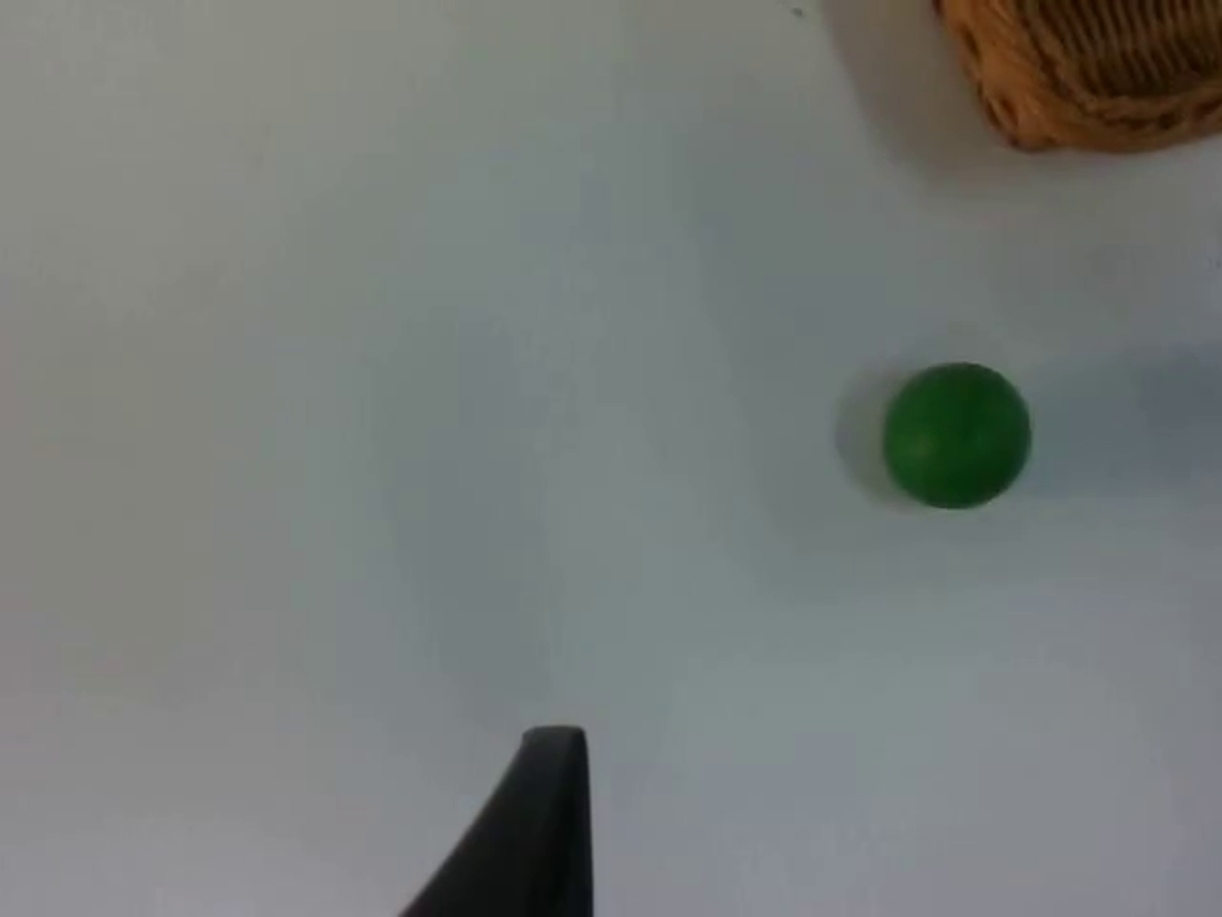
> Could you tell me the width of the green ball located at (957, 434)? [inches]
1.7 in
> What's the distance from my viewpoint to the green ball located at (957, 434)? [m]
0.346 m
